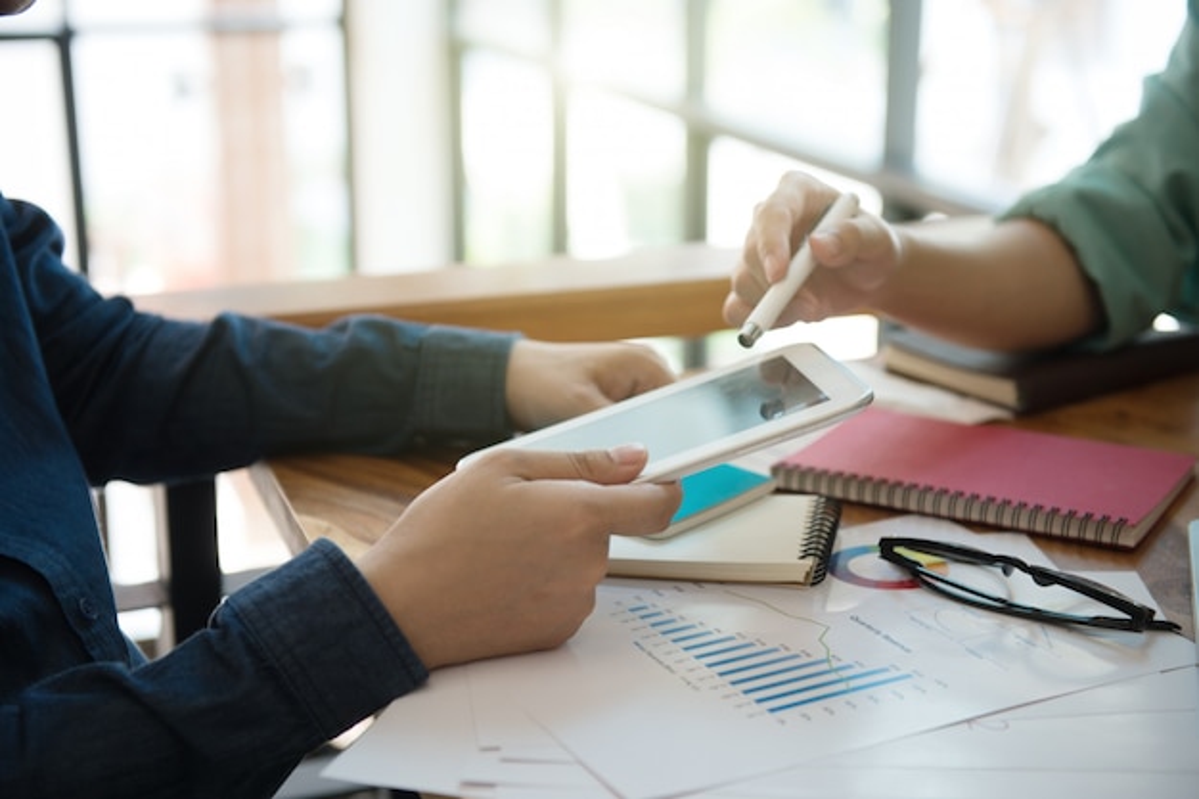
The nearer to the camera, of pixel (1148,152) and the white tablet near (715,412), is the white tablet near (715,412).
Pixel (947,273) lies at a distance from the white tablet near (715,412) of about 10.9 inches.
Straight-line distance, the eyeglasses near (1006,564) to pixel (43,453): 17.3 inches.
The estimated depth of the spiral binding near (956,504) from the camera is 39.9 inches.
The estimated depth of the red spiral notebook near (991,476) from the camera is 40.9 inches.
